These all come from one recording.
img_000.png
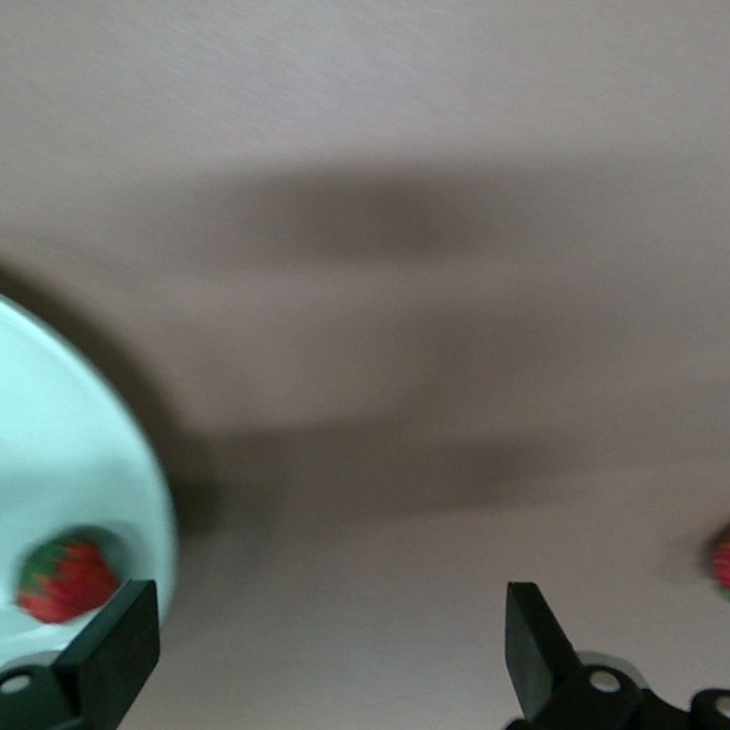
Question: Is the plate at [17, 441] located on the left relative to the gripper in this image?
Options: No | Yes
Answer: Yes

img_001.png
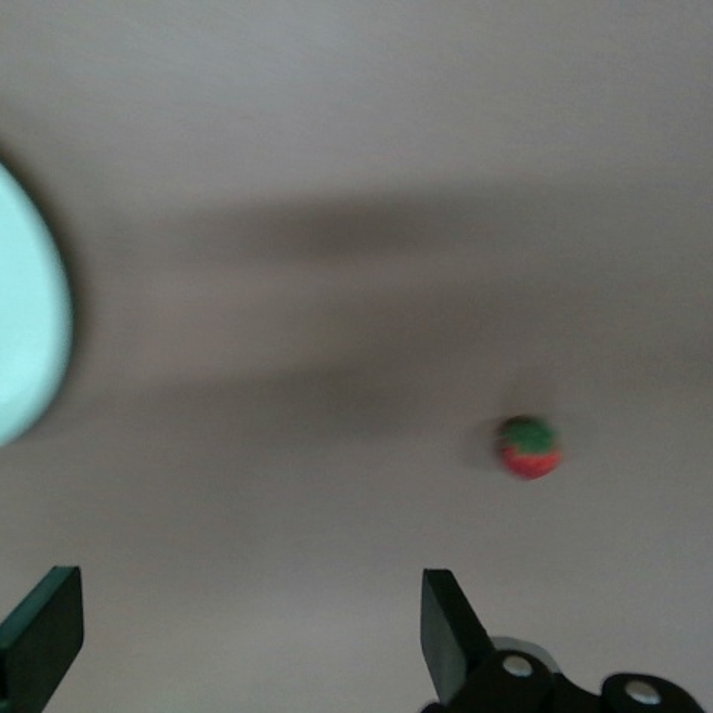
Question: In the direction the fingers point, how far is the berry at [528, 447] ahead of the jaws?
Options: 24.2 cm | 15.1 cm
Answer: 15.1 cm

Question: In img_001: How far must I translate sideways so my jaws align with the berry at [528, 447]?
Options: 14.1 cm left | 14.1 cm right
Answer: 14.1 cm right

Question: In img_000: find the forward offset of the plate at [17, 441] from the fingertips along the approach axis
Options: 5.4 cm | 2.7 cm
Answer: 5.4 cm

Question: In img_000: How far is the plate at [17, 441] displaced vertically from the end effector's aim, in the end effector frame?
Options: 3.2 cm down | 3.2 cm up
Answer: 3.2 cm up

